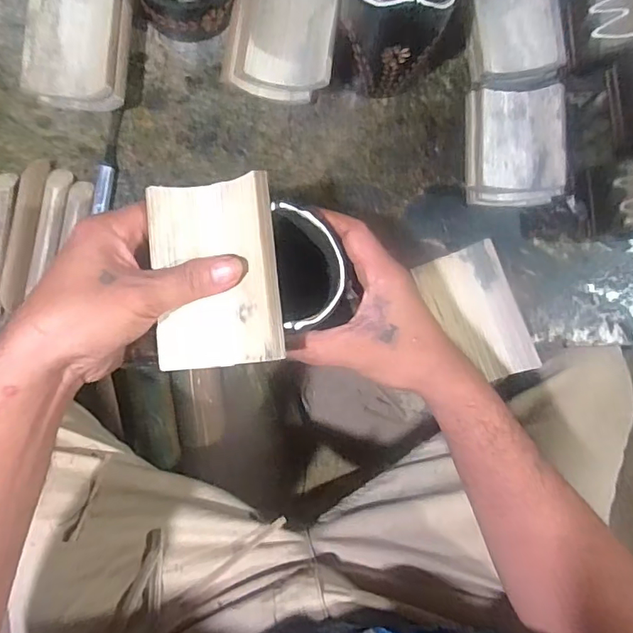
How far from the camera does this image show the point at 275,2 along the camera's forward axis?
16.49 inches

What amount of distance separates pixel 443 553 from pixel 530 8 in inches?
19.18

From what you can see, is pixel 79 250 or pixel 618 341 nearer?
pixel 79 250

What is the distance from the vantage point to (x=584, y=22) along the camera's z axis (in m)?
0.41

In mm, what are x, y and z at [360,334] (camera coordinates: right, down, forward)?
(30, 11, 334)

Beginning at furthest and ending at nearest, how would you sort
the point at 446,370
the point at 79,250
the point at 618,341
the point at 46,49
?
the point at 618,341 → the point at 46,49 → the point at 446,370 → the point at 79,250

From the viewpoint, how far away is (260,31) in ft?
1.36

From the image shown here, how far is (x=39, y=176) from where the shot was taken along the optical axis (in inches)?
16.16

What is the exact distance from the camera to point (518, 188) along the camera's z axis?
0.41m

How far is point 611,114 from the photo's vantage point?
0.38 metres

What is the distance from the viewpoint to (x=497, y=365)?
0.43 m

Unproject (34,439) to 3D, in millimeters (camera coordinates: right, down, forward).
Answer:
(-155, 67, 280)

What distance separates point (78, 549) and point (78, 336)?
28.2cm

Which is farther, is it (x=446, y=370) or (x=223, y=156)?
(x=223, y=156)

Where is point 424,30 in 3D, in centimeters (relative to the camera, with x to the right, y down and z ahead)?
(8.3, -22.1, 37.9)

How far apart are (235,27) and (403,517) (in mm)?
469

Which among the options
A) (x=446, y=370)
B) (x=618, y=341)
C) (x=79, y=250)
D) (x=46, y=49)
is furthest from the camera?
(x=618, y=341)

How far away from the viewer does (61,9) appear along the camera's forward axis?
1.343ft

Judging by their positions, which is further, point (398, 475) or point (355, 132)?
point (398, 475)

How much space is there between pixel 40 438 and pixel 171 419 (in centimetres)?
54.1

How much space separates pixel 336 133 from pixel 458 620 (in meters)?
0.43

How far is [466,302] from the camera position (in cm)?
43.6

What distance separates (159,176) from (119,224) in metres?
0.15
